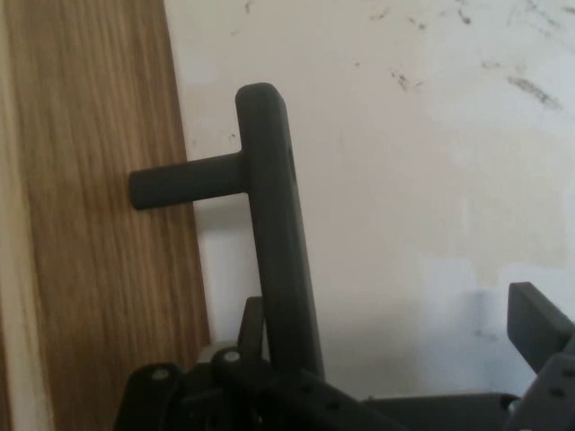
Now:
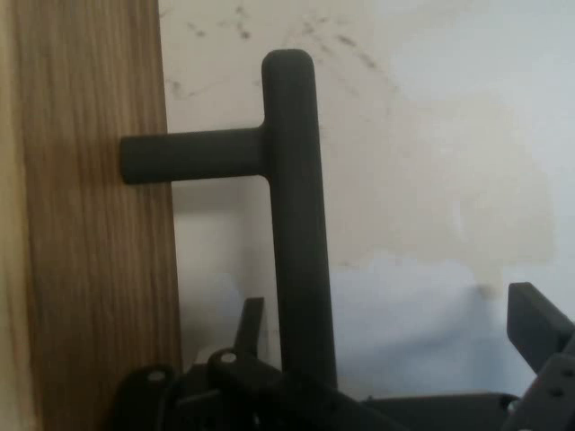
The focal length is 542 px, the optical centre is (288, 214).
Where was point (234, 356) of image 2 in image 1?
on the gripper
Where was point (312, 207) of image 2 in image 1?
moved
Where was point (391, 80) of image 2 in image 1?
out of view
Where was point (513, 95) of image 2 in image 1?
out of view
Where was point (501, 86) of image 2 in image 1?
out of view
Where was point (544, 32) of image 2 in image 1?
out of view
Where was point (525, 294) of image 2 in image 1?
on the gripper
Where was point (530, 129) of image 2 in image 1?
out of view
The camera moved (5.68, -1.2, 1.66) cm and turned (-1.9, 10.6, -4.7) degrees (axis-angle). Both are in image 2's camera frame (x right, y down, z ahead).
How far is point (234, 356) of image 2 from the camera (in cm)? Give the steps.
In image 1: it moves with the camera, so can't triangulate
Depth by eye ≈ 12.8 cm
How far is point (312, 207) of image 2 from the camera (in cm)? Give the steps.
In image 1: it moved, so can't triangulate
Depth by eye ≈ 16.2 cm
